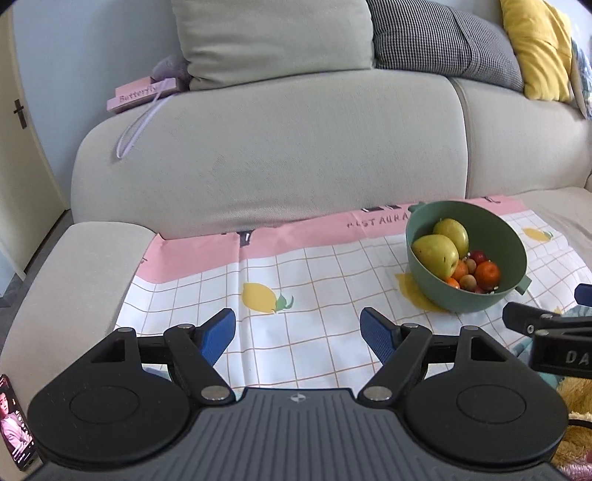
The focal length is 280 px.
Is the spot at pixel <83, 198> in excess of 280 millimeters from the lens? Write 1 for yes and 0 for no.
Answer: 1
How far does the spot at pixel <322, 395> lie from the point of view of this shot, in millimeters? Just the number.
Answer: 61
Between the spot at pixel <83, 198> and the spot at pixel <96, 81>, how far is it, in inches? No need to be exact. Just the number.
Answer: 14
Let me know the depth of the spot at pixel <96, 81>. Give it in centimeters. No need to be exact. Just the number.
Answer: 52
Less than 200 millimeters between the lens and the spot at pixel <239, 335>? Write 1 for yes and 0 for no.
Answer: 0
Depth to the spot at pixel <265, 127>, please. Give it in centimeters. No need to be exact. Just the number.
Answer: 50
